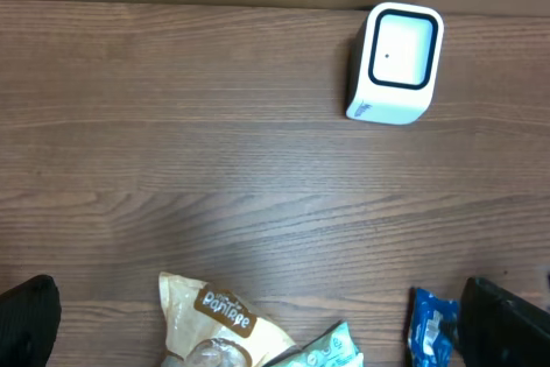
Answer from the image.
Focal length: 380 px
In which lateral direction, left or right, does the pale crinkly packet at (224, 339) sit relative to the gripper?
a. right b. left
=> b. left
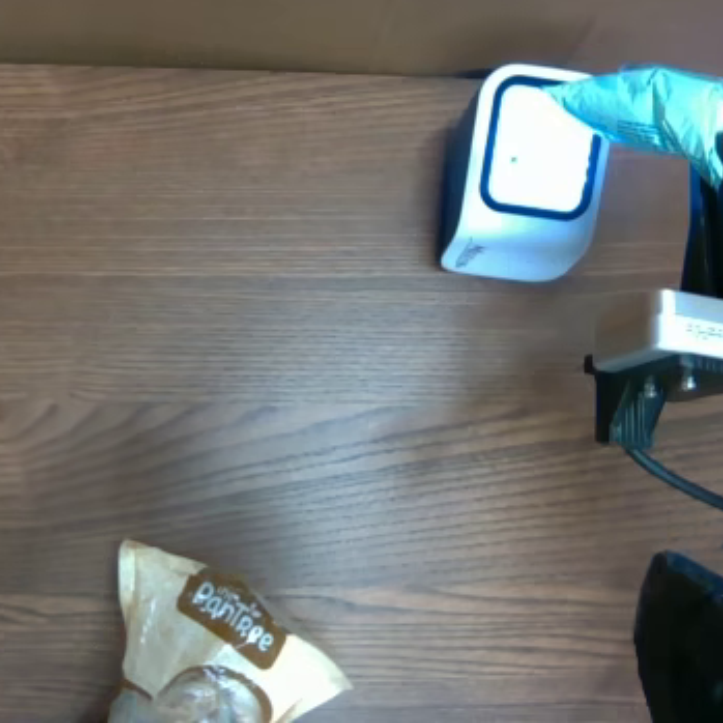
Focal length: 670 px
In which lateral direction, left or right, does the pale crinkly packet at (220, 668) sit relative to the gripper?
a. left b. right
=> a. left
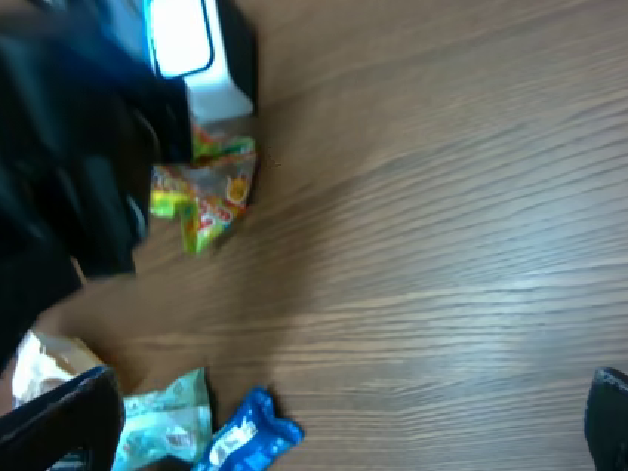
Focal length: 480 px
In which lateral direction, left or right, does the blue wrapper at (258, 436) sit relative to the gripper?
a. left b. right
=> a. left
